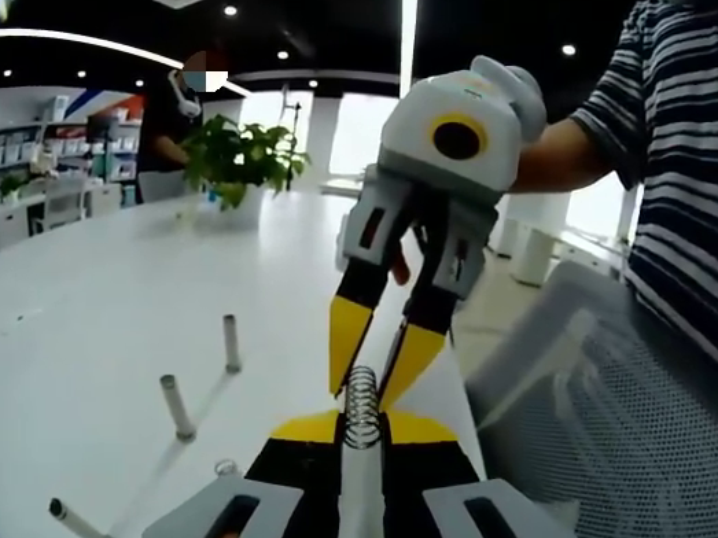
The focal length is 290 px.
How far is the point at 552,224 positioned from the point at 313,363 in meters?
4.68

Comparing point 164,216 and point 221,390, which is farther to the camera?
point 164,216

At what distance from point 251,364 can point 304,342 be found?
6.9 centimetres

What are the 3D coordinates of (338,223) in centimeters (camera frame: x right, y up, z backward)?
(-7.3, 16.3, -101.9)

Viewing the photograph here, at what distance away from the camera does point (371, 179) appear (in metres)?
0.16

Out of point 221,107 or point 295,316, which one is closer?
point 295,316

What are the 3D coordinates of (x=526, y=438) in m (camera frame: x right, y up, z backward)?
(0.151, -0.153, -0.198)

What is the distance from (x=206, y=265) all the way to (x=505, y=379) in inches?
19.63

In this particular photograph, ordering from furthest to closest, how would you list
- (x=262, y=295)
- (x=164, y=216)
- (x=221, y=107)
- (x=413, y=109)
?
(x=221, y=107) > (x=164, y=216) > (x=262, y=295) > (x=413, y=109)

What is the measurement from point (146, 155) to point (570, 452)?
156.9 cm

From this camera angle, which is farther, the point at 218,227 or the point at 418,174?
the point at 218,227

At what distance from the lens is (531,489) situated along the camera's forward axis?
15.1cm

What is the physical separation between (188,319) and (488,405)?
14.00 inches

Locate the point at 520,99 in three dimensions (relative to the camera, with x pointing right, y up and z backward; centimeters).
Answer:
(8.3, 8.9, -11.4)

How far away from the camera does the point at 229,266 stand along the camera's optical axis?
0.49m

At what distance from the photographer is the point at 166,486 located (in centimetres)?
11.7

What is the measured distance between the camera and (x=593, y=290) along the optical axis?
196 millimetres

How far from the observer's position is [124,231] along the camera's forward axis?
0.62 m

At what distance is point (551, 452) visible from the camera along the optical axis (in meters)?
0.17

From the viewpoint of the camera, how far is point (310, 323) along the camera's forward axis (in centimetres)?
35.6

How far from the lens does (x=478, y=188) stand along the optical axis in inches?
5.75

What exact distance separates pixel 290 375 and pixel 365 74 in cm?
494.1

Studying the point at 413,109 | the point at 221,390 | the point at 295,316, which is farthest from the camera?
the point at 295,316
